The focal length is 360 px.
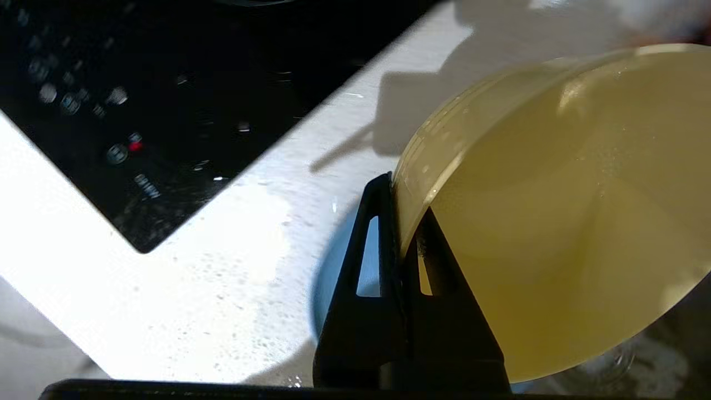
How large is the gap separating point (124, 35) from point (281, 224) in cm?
16.9

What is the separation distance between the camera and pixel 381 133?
265mm

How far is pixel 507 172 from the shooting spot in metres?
0.153

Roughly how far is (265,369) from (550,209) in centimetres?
26.0

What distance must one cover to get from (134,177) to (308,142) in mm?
132

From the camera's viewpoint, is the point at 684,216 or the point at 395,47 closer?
the point at 684,216

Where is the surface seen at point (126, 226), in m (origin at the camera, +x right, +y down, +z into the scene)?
(-0.177, 0.016, 0.276)

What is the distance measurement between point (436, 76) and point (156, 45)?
195 mm

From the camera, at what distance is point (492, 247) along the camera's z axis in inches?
6.60

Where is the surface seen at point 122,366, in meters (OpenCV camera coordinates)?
(-0.197, 0.135, 0.301)

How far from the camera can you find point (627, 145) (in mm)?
143

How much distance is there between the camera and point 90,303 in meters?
0.289

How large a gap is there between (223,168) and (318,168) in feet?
0.231

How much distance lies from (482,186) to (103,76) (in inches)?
10.32

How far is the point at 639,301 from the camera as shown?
0.479ft

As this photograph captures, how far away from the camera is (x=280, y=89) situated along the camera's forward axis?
0.837 ft

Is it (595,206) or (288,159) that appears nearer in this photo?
(595,206)

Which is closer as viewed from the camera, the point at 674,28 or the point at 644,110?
the point at 644,110

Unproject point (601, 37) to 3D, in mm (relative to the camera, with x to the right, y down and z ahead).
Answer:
(176, -122, 259)

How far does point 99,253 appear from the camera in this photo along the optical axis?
281 millimetres

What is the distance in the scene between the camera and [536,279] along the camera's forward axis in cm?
16.9
